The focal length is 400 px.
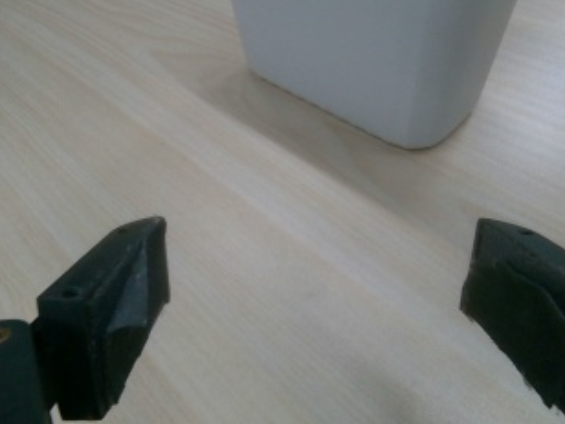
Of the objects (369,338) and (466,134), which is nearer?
(369,338)

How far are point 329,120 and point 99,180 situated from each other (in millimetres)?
137

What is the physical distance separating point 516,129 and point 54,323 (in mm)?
230

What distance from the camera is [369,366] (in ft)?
0.509

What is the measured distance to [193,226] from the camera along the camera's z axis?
0.662 ft

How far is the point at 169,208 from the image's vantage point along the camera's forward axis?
21.0cm

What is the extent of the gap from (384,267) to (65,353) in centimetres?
13.9

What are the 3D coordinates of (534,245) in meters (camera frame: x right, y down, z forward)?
(0.051, 0.007, 0.080)

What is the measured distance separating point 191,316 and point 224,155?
9.4 cm

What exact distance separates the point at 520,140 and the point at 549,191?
3.4cm

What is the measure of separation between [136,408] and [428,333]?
12.0 cm

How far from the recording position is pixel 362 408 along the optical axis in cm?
14.7

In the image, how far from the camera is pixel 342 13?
0.173 metres

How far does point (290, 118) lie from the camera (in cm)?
23.7

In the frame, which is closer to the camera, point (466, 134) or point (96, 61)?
point (466, 134)

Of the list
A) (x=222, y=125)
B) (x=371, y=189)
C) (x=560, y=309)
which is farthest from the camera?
(x=222, y=125)

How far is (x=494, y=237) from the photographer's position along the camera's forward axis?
88 millimetres

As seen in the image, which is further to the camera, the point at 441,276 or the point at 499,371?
the point at 441,276

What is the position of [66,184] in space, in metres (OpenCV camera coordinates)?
(-0.125, -0.016, 0.229)

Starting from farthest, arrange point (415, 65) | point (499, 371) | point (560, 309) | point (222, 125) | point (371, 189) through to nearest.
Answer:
point (222, 125)
point (371, 189)
point (415, 65)
point (499, 371)
point (560, 309)

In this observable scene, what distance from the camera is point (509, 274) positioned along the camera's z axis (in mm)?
83

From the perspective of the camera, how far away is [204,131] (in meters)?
0.240

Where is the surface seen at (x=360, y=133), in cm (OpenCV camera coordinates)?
(4.4, -4.4, 22.5)
